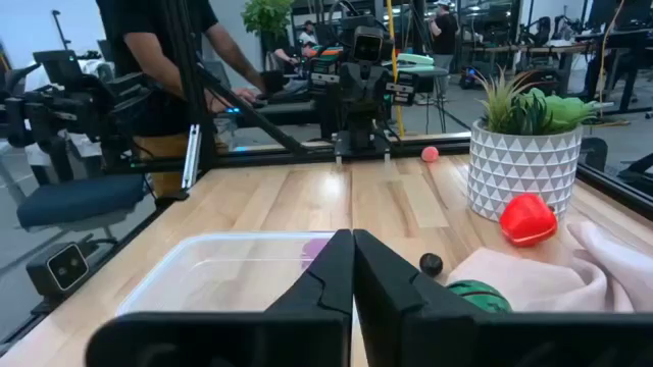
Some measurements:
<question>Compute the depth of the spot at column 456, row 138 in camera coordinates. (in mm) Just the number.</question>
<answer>793</answer>
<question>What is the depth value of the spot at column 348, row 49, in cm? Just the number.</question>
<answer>58.7</answer>
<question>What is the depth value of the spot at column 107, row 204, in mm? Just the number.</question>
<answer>1513</answer>
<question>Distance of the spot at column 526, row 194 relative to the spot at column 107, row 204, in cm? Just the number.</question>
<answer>165.9</answer>
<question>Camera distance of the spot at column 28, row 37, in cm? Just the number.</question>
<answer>263.2</answer>
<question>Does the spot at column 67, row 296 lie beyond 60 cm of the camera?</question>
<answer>no</answer>
